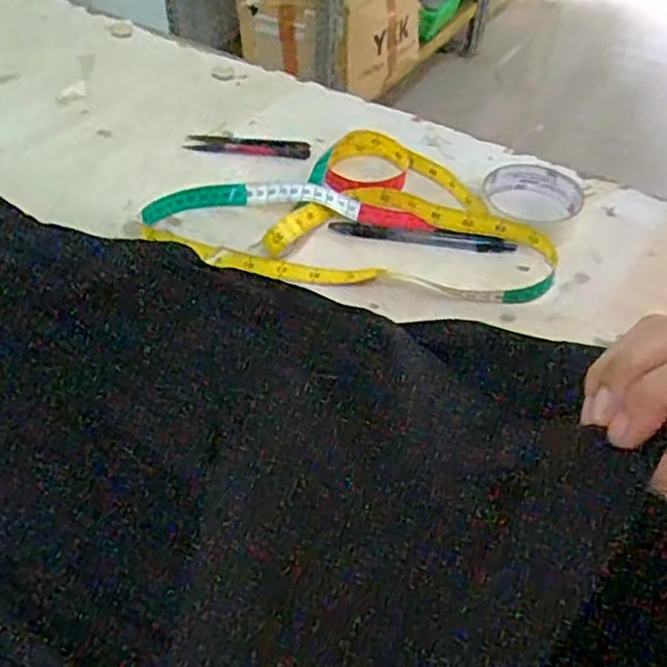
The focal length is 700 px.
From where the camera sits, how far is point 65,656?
33.7 centimetres

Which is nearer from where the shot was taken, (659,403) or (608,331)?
(659,403)

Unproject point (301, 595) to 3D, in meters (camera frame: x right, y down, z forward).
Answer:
(-0.017, 0.136, 0.365)

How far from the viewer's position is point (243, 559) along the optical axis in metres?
0.370

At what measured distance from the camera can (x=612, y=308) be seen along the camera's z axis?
1.657 feet

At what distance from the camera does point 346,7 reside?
1585 millimetres

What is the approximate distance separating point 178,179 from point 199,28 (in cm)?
148.7

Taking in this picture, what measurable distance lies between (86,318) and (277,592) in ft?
0.606

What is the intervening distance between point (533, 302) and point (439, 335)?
136 mm

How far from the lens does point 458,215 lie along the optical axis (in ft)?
1.785

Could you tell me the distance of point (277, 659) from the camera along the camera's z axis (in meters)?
0.351

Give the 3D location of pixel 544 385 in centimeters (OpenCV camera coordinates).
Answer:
(11.2, 2.7, 37.2)

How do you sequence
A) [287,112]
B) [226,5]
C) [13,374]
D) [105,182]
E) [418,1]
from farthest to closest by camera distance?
[418,1], [226,5], [287,112], [105,182], [13,374]

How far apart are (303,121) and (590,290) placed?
1.032 feet

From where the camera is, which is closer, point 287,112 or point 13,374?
point 13,374

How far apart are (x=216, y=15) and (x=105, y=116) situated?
1.309 m

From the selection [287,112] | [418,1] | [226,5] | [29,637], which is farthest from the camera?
[418,1]

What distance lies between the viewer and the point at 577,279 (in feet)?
1.725

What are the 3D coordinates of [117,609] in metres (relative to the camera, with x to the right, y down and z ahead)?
(-0.108, 0.139, 0.352)

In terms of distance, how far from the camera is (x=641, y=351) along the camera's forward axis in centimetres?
23.4

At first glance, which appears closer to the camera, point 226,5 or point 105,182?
point 105,182

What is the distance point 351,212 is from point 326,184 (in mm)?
40

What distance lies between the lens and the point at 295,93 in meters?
0.708
